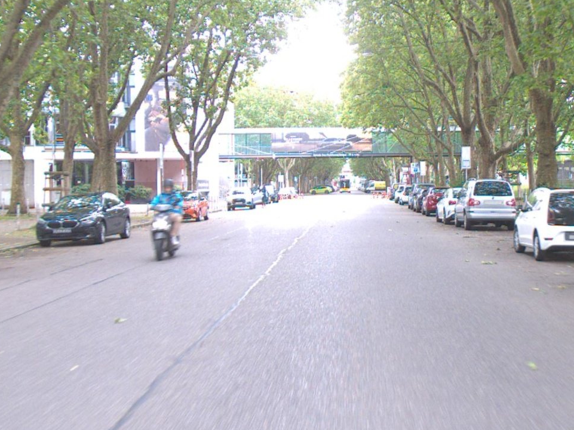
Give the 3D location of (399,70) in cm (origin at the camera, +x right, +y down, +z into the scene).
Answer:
(889, -1090, 7526)

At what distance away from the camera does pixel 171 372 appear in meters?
8.02

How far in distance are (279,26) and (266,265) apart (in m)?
54.2

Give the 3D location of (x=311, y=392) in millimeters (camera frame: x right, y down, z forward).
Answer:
(182, 1243, 7157)

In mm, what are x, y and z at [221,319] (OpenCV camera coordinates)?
(-708, 1105, 10789)

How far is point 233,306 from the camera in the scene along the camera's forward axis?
1201 cm

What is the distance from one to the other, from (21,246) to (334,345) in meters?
19.7

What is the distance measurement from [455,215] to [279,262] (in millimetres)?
20636

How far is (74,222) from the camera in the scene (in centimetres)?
2748

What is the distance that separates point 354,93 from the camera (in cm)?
7680

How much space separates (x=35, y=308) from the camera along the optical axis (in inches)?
510

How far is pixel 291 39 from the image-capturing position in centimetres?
6423

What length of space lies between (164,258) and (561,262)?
827 centimetres

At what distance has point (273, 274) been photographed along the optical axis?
16.0m

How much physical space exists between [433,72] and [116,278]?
57953 millimetres

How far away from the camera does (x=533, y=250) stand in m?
22.2

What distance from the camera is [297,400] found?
6.89 metres
